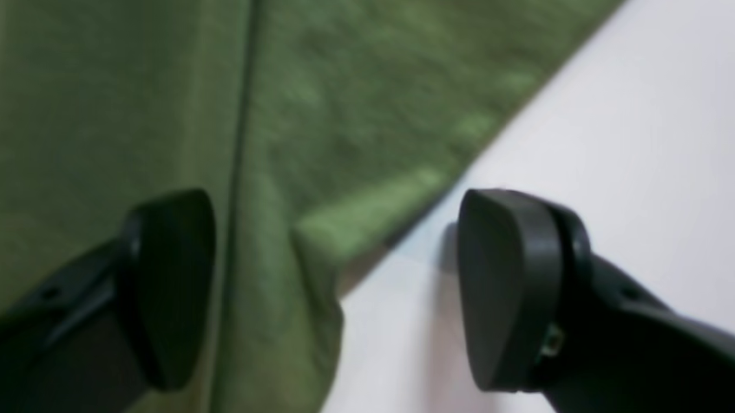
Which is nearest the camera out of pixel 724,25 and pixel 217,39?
pixel 724,25
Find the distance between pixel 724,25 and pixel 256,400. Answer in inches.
about 5.9 inches
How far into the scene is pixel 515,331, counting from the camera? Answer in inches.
about 3.1 inches
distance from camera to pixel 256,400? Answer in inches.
about 5.2 inches
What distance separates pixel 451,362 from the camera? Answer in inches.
about 4.9 inches
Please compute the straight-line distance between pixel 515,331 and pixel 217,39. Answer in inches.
about 4.6 inches
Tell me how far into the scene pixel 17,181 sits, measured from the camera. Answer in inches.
about 5.4 inches
